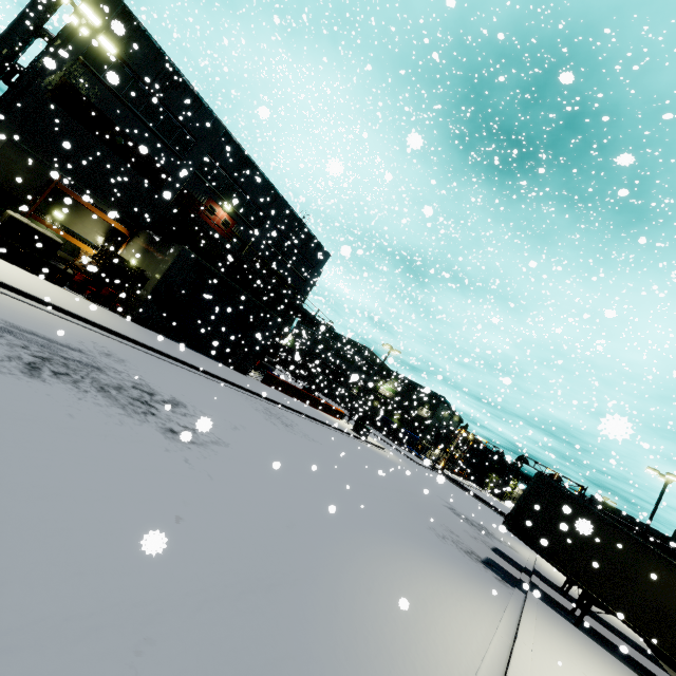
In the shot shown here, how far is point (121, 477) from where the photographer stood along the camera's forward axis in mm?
5387

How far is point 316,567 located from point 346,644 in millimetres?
1561

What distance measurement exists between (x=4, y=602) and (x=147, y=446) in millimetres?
4115

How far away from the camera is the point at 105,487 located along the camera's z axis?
194 inches

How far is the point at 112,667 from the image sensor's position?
2.86 metres

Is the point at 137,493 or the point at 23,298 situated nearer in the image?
the point at 137,493

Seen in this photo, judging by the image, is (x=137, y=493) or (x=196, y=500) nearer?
(x=137, y=493)

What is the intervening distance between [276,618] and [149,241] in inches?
896

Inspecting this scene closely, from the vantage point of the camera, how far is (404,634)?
19.4 ft

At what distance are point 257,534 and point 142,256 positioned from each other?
20.5m

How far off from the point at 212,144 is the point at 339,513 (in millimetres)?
26661

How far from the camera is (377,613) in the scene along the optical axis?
6039mm

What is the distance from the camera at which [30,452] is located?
4.70m

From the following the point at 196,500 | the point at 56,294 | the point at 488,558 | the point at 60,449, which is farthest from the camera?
the point at 488,558

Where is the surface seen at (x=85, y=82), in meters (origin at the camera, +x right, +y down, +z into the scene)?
(-14.59, -14.72, 19.50)

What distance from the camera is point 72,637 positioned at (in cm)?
289

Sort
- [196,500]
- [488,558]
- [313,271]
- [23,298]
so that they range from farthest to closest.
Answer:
[313,271]
[488,558]
[23,298]
[196,500]

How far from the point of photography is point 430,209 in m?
4.91

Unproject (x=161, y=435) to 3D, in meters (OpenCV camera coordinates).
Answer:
(-4.02, 2.22, 7.68)

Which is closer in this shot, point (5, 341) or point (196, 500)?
point (196, 500)

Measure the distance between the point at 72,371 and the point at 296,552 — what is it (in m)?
6.74

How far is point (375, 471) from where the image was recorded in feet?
66.9

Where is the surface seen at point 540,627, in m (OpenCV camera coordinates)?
(5.83, 8.36, 9.75)
